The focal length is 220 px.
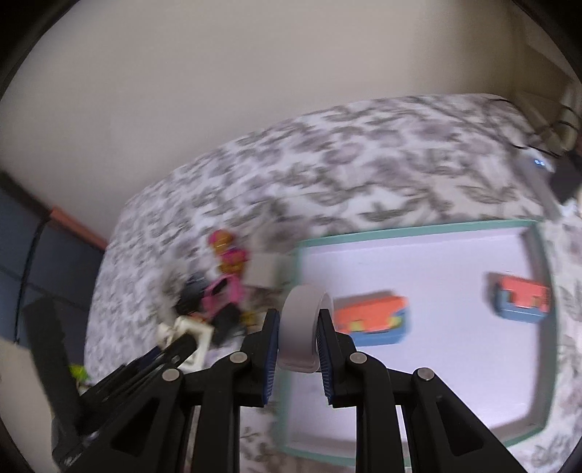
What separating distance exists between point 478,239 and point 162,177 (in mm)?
822

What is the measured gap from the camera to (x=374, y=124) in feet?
1.053

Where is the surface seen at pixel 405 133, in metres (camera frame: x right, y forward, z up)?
(0.174, 0.287, 0.195)

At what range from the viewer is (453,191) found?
0.735 ft

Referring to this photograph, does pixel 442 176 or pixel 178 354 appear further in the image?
pixel 442 176

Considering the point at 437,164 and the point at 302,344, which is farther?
the point at 437,164

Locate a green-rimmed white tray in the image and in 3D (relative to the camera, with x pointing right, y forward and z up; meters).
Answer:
(419, 231), at (0.127, 0.204, 0.025)

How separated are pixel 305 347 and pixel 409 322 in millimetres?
139

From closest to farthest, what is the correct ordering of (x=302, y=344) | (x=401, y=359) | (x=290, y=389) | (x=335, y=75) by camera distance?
(x=302, y=344), (x=401, y=359), (x=290, y=389), (x=335, y=75)

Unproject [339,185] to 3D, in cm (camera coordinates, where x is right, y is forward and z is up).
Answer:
(6.1, 29.7, 9.8)

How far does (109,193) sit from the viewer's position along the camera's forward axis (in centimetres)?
73.0

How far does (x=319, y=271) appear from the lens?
0.850ft

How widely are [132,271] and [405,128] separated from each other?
0.671 meters

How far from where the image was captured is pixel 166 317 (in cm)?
34.5

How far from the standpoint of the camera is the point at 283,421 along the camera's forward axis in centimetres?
18.4

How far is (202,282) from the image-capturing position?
1.004 ft

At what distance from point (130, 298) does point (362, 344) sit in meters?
0.518

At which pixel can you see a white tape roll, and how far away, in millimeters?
[303,324], 111 millimeters

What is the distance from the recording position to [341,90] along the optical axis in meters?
0.357
